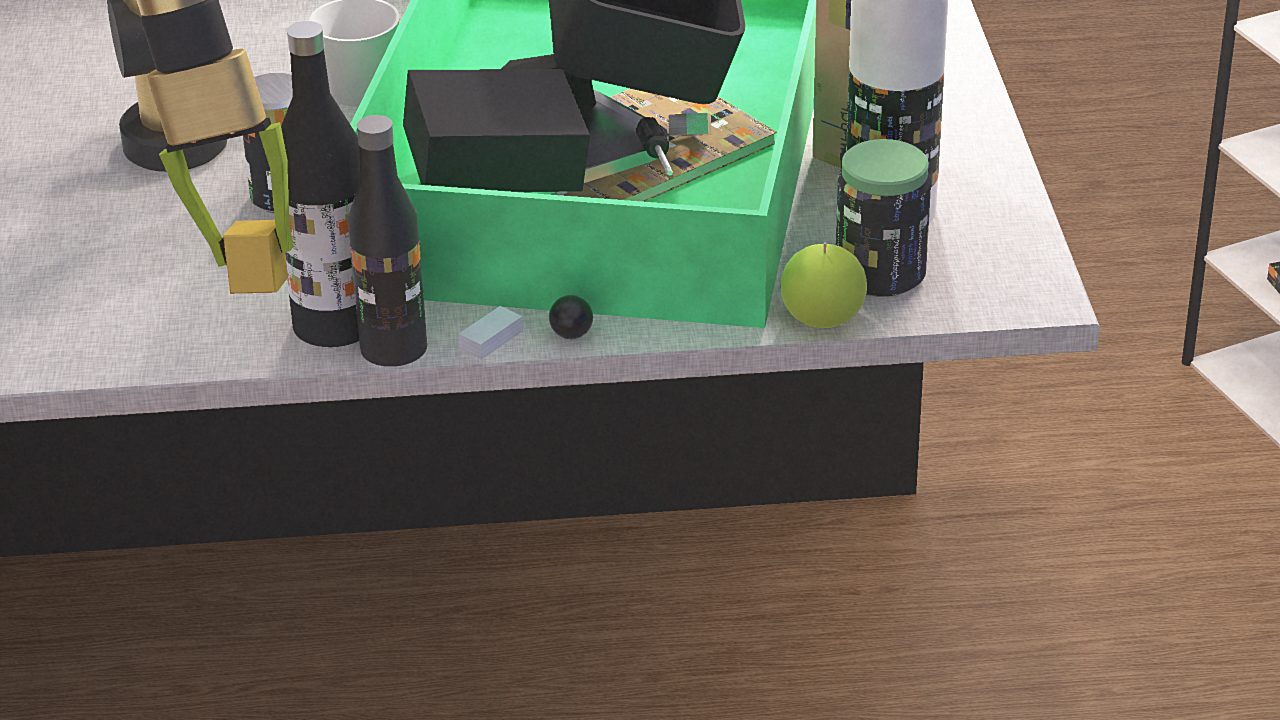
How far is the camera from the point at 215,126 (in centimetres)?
216.9

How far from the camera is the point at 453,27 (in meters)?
2.83

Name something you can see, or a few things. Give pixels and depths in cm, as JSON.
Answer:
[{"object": "ball", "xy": [571, 317], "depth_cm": 237.0}, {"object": "bottle", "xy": [319, 197], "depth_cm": 230.0}]

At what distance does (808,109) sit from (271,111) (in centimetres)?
53.6

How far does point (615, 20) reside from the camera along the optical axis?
2489mm

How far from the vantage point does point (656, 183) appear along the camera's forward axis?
2.58 meters

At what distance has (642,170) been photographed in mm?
2595

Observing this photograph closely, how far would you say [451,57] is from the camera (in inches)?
110.54

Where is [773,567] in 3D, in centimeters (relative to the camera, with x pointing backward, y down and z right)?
(-342.7, 26.6, 17.1)

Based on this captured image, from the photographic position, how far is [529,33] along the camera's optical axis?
2.85m

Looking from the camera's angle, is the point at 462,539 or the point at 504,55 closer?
the point at 504,55

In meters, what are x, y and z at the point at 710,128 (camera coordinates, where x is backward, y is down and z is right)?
(-2.626, -0.227, 0.069)

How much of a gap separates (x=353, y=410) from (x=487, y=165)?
3.304 feet

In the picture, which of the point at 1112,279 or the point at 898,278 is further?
the point at 1112,279

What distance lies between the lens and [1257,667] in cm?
326.1

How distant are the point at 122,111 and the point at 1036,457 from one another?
1.43 meters

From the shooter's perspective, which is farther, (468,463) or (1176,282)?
(1176,282)

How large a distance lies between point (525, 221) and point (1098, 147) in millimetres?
2050
